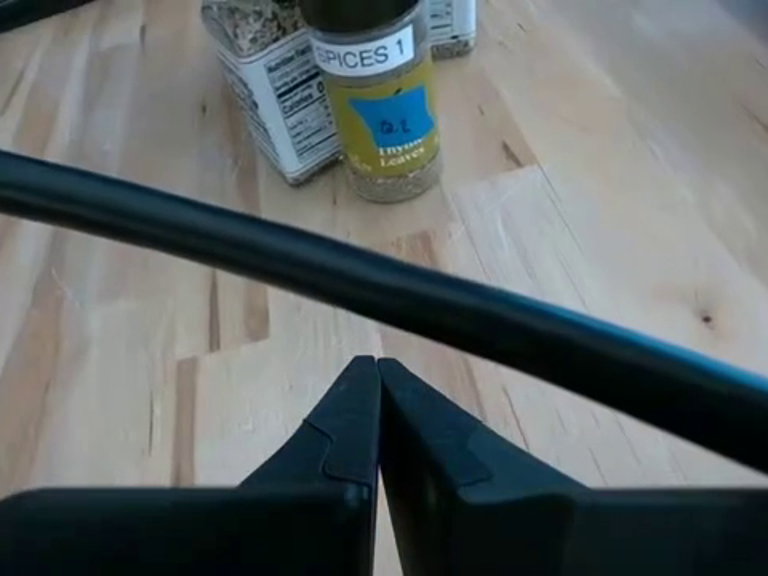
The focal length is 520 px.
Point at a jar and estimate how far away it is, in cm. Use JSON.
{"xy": [370, 42], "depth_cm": 17.2}
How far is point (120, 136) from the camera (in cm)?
32.4
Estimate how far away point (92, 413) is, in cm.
21.3
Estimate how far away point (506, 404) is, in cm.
17.4
